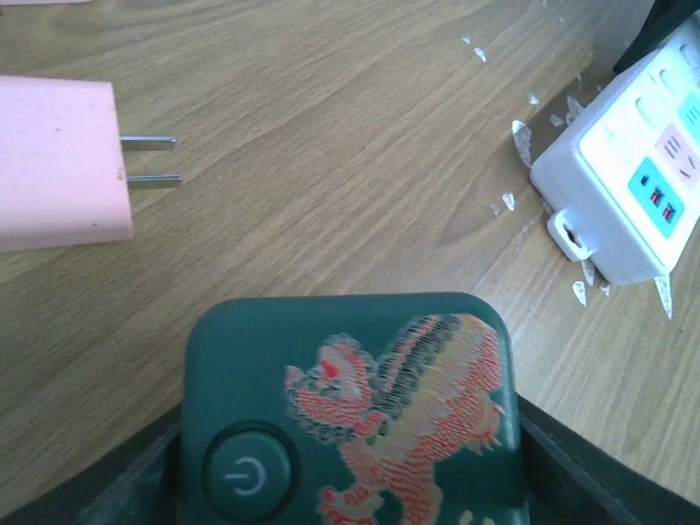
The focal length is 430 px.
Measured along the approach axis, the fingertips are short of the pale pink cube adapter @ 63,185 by 3.0 cm.
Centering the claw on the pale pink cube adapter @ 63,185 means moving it 7.0 cm left and 4.5 cm up.
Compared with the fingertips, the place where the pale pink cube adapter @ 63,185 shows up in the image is higher.
